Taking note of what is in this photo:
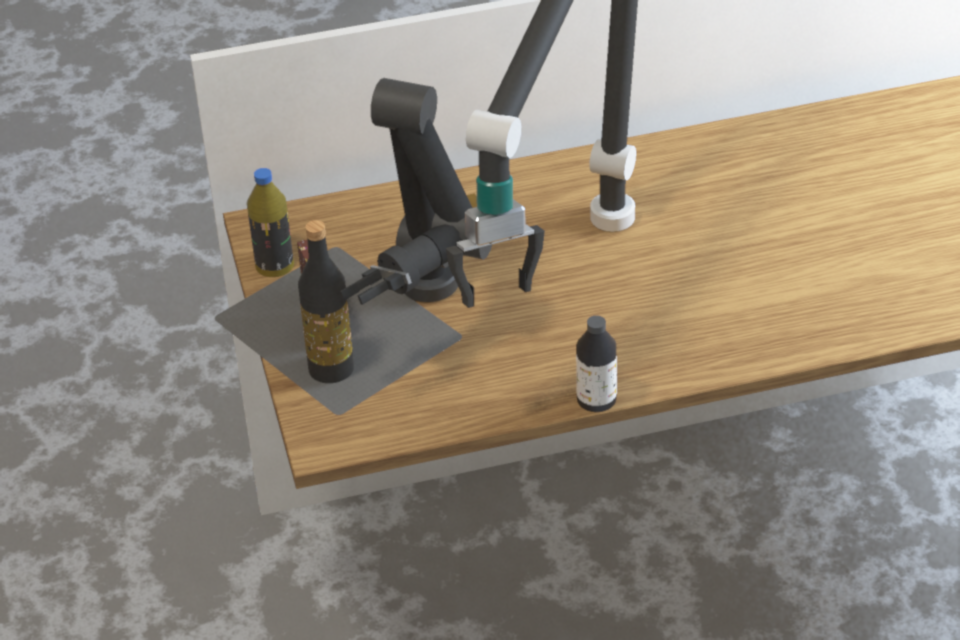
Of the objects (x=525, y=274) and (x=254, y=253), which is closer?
(x=525, y=274)

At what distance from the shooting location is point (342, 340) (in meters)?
3.503

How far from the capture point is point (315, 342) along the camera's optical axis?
3497 mm

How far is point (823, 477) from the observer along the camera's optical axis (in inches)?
177.47

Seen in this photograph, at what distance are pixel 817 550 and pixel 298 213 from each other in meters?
1.286

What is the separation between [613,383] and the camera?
11.333 feet

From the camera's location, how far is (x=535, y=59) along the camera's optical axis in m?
3.234

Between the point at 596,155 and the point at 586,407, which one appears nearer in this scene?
the point at 586,407

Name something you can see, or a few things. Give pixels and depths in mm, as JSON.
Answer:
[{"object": "bottle", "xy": [324, 312], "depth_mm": 3449}]

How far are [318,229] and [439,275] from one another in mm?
368

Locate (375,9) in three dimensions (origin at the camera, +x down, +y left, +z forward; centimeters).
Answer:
(-84.4, 28.4, 589.0)

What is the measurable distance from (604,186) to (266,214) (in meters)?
0.591

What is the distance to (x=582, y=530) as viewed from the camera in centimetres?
442.1

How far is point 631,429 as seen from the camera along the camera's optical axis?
15.101 feet

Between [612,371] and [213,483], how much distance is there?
1392 mm

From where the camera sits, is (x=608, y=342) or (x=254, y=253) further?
(x=254, y=253)

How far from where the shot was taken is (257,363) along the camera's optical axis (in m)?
4.217

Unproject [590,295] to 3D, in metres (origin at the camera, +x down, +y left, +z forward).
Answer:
(-0.042, -0.188, 3.693)
